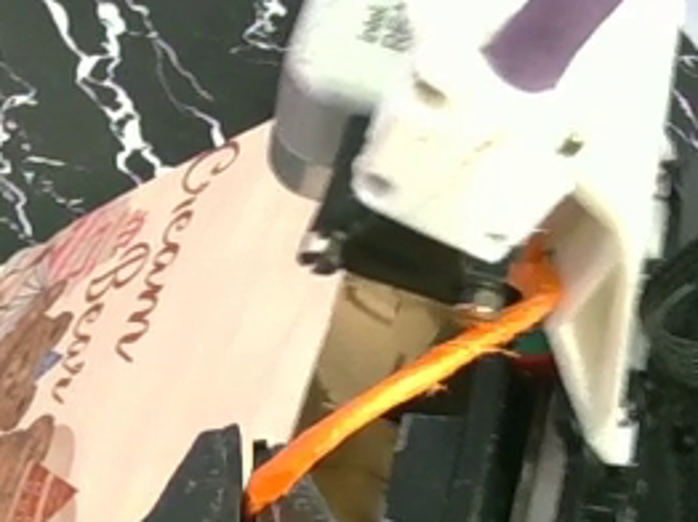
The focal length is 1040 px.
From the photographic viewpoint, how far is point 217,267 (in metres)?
0.27

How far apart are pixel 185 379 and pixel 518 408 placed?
106mm

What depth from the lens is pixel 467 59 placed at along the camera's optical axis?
0.363 feet

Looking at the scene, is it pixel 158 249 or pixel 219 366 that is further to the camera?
pixel 158 249

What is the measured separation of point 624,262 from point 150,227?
0.699 feet

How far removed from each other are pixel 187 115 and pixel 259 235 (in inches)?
12.65

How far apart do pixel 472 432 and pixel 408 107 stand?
0.212 ft

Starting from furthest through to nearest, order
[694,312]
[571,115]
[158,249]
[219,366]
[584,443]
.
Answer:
[158,249]
[219,366]
[694,312]
[584,443]
[571,115]

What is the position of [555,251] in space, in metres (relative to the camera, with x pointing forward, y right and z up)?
(0.130, 0.025, 0.001)

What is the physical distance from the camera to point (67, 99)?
1.776 feet

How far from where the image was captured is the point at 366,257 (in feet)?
0.39

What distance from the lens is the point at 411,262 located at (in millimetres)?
117

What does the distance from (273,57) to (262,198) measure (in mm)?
347

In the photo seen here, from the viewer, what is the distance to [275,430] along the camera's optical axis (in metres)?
0.21

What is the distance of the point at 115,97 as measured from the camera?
55.3cm

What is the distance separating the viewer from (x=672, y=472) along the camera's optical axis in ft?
0.54

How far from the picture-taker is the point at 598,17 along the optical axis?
0.318 ft

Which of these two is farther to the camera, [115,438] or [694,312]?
[115,438]

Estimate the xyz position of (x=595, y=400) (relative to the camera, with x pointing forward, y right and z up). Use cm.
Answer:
(14.7, 3.4, -2.0)

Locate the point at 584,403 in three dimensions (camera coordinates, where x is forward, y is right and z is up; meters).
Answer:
(0.147, 0.033, -0.020)

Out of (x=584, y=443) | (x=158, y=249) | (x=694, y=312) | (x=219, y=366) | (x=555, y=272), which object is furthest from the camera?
(x=158, y=249)

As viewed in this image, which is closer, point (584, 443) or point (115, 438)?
point (584, 443)

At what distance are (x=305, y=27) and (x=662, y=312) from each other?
7.9cm
